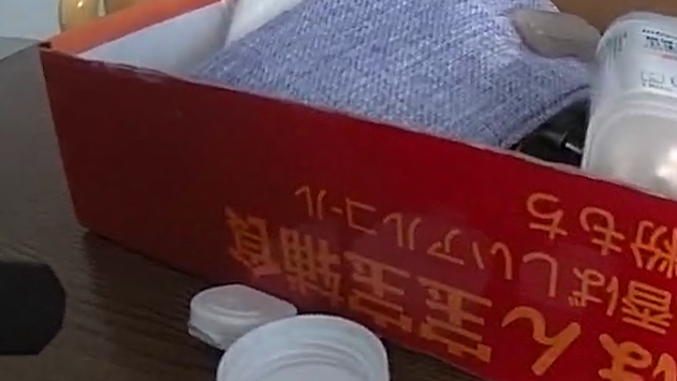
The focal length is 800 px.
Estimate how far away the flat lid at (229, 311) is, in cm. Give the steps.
True span ≈ 2.4 cm
Edge pixels: (189, 332), (266, 294)
Span in the image = √((266 - 189)² + (332 - 294)²) = 86 px
Depth = focal length × true span / span in the image = 800 × 2.4 / 86 = 22.3 cm
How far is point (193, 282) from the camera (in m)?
0.249
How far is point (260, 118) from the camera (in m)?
0.191
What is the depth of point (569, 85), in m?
0.235
